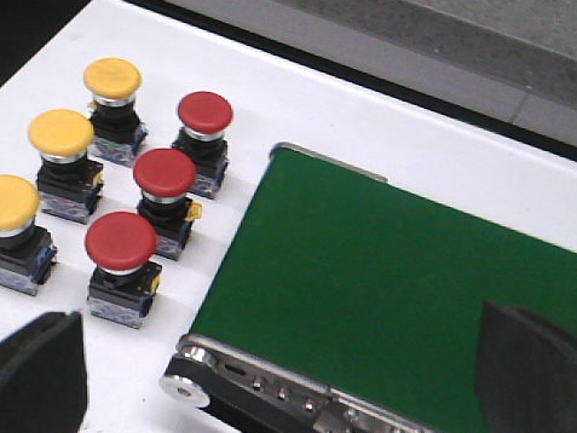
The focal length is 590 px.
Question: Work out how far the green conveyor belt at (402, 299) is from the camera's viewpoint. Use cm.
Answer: 34.1

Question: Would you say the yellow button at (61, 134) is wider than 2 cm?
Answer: Yes.

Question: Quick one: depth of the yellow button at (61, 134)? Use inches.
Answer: 14.3

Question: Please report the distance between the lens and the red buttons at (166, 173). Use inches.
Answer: 14.1

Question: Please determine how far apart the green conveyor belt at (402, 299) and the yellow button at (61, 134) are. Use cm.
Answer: 22.7

